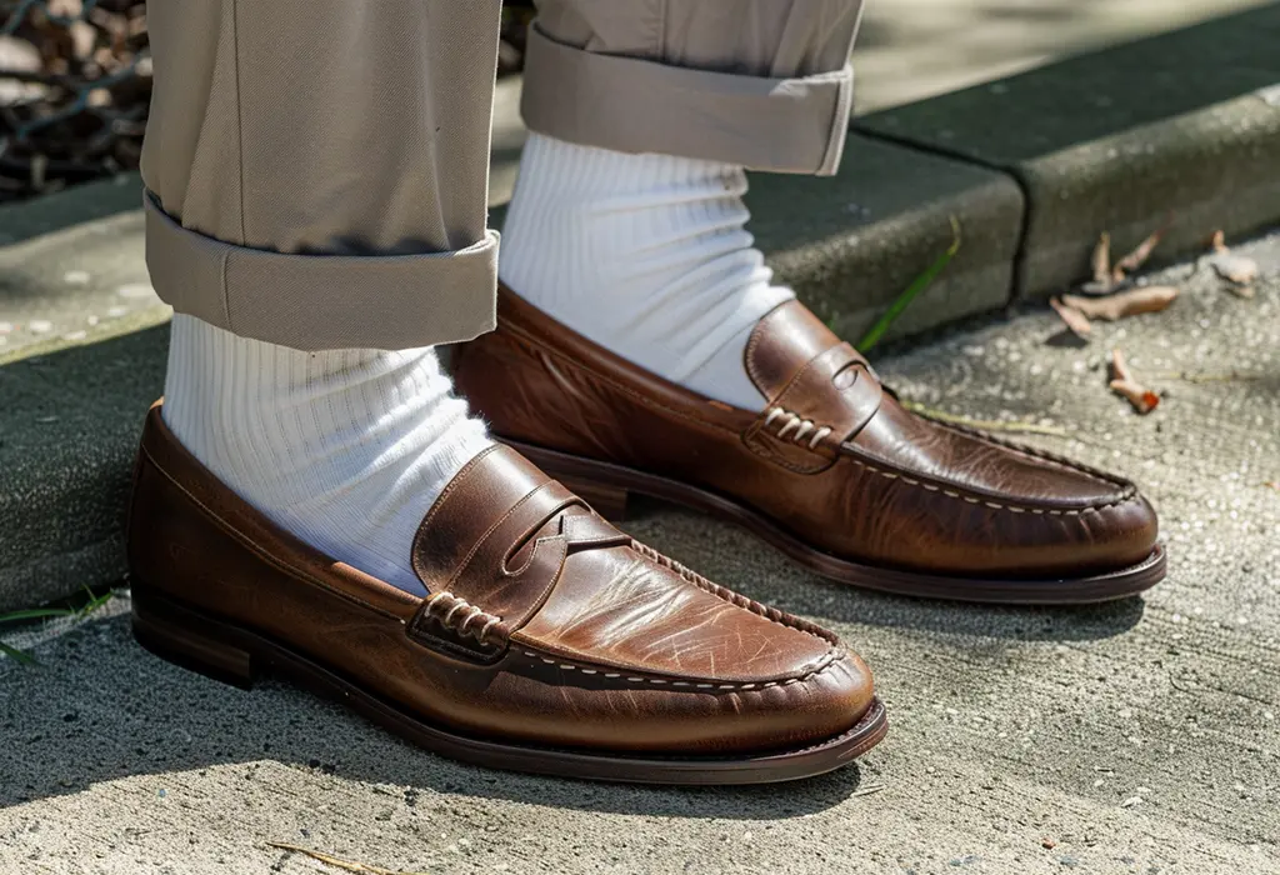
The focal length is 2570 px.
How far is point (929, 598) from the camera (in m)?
1.062
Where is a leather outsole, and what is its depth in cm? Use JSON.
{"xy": [318, 678], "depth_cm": 96.5}
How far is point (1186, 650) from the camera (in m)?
1.030
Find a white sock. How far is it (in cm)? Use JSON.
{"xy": [323, 436], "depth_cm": 95.8}
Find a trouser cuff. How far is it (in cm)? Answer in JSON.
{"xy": [323, 289], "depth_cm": 89.7}
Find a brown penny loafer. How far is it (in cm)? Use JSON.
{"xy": [501, 631], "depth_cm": 92.8}
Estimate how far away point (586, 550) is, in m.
0.958
